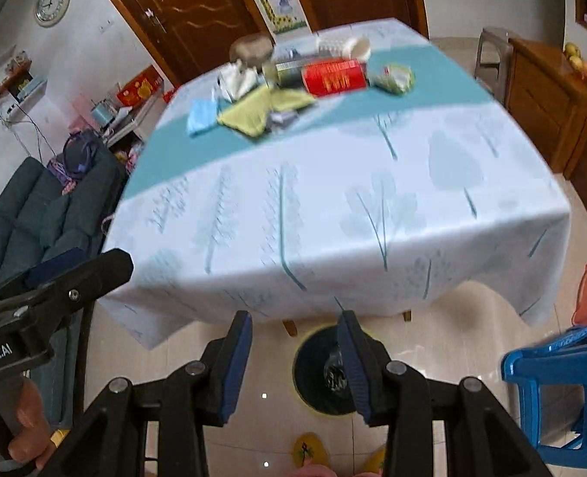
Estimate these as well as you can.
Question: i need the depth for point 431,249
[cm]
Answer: 21.2cm.

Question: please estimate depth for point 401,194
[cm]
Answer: About 23.5cm from the camera.

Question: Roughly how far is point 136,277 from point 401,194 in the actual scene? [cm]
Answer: Looks like 34.0cm.

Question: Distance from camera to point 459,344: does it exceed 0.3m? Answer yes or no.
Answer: Yes

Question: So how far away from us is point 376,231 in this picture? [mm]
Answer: The camera is 226mm from point 376,231.

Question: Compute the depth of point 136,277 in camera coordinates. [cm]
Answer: That's 31.4cm.

